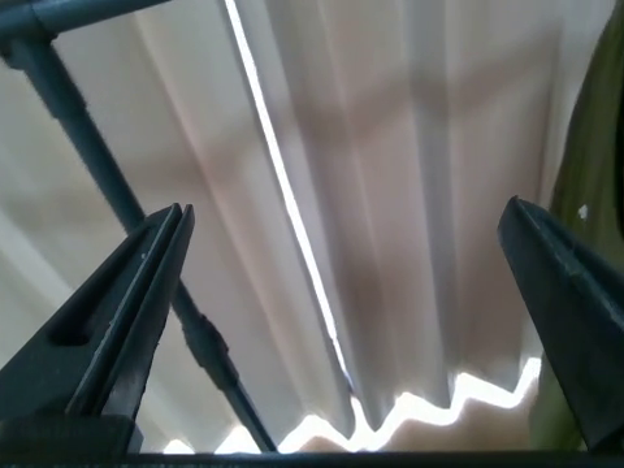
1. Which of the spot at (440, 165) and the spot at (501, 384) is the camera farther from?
The spot at (501, 384).
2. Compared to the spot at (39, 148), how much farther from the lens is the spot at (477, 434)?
48.6cm.
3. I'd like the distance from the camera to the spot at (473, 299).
74.2cm.
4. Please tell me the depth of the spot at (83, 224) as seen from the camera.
54.1cm.
